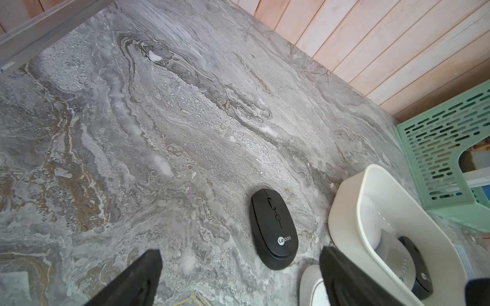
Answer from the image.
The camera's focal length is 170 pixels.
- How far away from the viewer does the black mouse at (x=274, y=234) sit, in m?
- 0.210 m
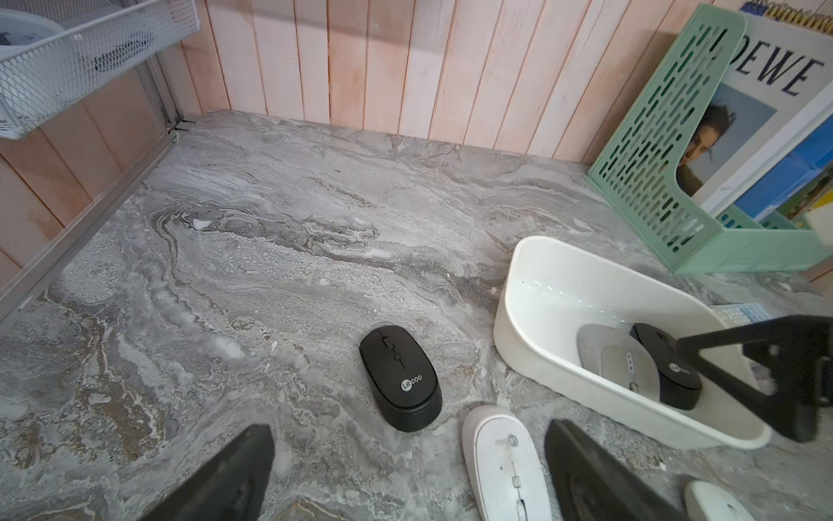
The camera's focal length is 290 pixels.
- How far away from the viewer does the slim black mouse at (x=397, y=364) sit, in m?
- 0.262 m
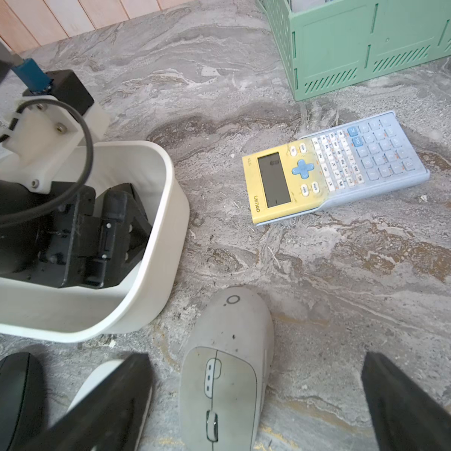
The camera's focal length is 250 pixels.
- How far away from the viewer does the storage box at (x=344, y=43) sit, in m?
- 0.266 m
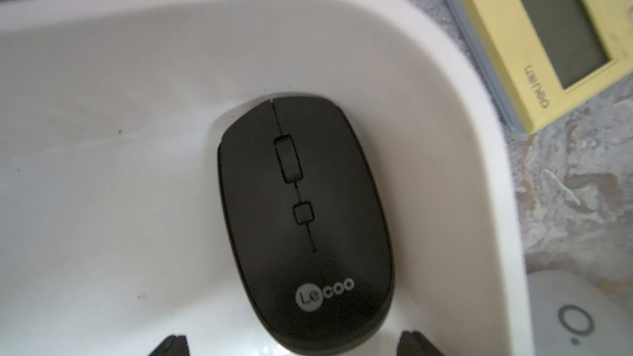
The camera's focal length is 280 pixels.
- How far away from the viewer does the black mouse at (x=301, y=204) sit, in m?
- 0.097 m
